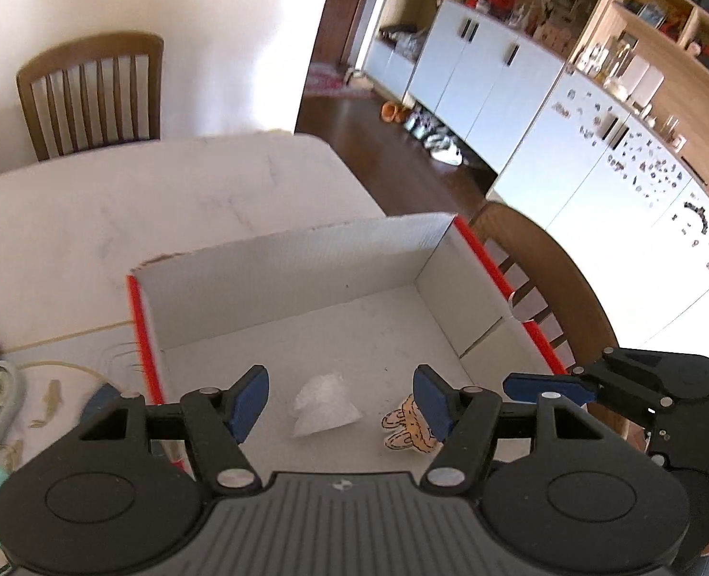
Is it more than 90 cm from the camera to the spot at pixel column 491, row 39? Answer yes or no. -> Yes.
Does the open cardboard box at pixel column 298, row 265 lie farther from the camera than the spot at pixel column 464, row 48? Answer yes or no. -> No.
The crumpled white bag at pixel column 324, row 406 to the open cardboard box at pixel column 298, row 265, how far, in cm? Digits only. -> 11.5
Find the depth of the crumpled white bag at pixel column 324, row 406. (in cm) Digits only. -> 27.3
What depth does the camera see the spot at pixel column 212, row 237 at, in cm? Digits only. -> 36.9
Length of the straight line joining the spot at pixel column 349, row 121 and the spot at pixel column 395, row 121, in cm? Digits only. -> 37.6
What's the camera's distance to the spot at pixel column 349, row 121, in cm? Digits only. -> 216.4
